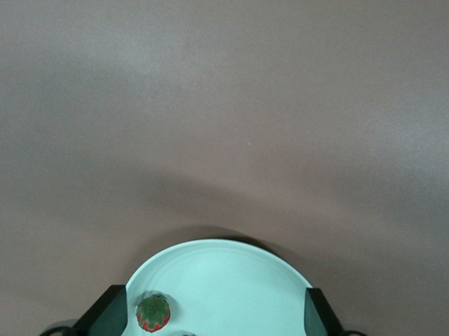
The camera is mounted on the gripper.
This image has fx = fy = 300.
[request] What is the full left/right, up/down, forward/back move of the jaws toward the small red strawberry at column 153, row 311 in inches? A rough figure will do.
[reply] It needs 3 inches to the left, 2 inches down and 4 inches forward.
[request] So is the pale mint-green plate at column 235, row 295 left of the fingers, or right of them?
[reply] Pretty sure it's right.
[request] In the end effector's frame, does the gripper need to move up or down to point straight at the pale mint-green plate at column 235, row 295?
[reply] In the tool frame, pointing straight at the pale mint-green plate at column 235, row 295 requires the gripper to move down.
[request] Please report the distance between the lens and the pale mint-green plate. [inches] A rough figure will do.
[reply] Estimated at 11 inches.
